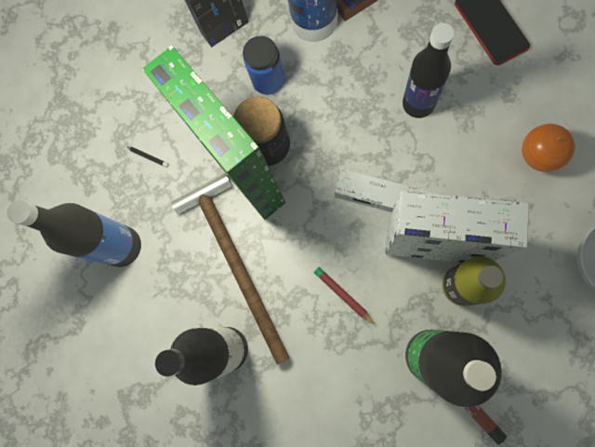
Operator: Okay, the bottle seen at x=474, y=282 versus the marker seen at x=343, y=294: which one's closer to the camera?
Robot: the bottle
Operator: What distance is the jar seen at x=263, y=64 from the camera at?
Robot: 33.7in
Operator: For this image, determine the depth of the spot at x=46, y=364.
Robot: 35.6in
Operator: please estimate depth for the spot at x=204, y=2
Robot: 34.3in
Operator: Estimate the distance that separates the bottle seen at x=474, y=282 and the marker seen at x=343, y=294.
Robot: 9.0in
Operator: Need depth of the spot at x=441, y=293 from the camera.
Robot: 34.2in
